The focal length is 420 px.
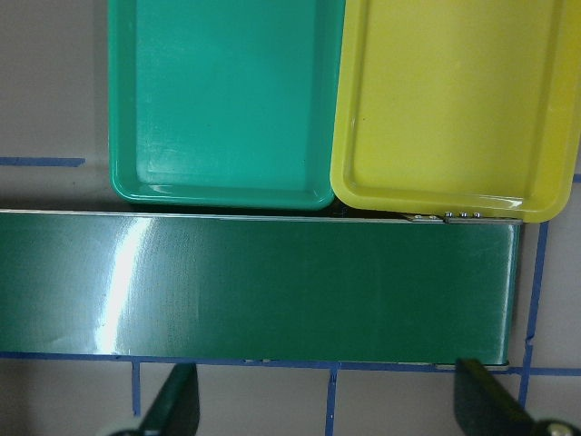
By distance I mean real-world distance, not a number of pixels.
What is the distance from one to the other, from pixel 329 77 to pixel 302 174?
11.0 centimetres

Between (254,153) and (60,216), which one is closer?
(60,216)

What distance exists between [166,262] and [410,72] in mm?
335

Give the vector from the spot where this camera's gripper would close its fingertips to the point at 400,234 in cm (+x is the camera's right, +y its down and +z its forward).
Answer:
(9.7, -4.1, 26.5)

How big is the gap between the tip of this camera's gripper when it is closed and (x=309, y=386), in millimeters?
394

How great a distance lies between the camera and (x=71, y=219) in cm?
42.9

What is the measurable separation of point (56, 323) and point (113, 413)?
163 mm

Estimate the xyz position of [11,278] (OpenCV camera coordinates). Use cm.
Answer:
(-29.3, 6.3, 43.8)

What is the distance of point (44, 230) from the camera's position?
0.431 metres

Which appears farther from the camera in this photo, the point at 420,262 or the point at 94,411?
the point at 94,411

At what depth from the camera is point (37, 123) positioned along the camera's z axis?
1.583 ft

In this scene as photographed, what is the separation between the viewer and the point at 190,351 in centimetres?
44.5

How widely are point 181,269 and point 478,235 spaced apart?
11.97 inches

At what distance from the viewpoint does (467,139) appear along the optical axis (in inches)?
18.87

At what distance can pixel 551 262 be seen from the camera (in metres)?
0.500

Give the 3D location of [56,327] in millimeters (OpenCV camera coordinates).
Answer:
(-249, 116, 445)

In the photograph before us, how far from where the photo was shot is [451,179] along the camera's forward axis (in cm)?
48.6

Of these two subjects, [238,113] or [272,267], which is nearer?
[272,267]

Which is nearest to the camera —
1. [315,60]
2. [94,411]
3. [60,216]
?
[60,216]

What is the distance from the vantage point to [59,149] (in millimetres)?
486

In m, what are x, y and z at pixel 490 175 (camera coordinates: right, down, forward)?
(0.228, -0.049, 0.485)

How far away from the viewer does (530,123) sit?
0.476 metres

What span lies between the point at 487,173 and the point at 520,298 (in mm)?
157

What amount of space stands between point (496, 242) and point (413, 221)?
86mm

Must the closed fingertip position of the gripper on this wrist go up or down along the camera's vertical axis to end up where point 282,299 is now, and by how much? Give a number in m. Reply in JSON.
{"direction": "down", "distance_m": 0.026}

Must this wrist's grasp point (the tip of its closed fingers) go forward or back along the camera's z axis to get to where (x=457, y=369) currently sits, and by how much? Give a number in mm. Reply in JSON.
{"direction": "back", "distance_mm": 19}

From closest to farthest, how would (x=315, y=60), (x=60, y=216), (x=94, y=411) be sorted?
(x=60, y=216), (x=315, y=60), (x=94, y=411)
